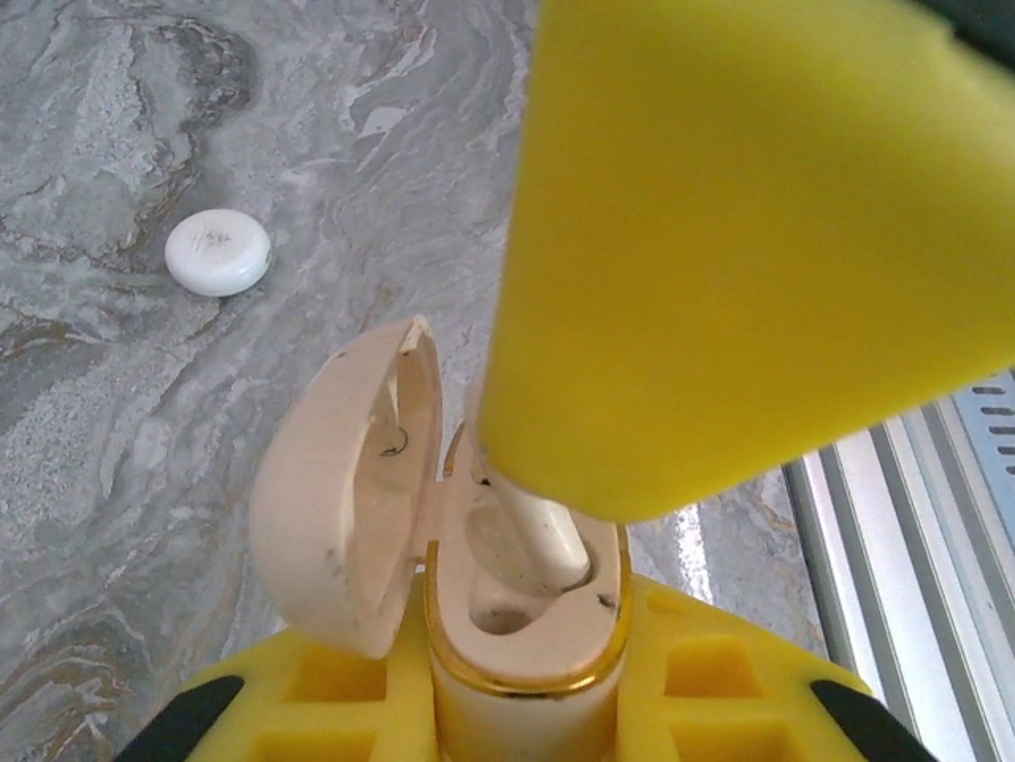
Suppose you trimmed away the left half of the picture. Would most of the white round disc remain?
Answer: no
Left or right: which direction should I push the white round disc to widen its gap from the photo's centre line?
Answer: left
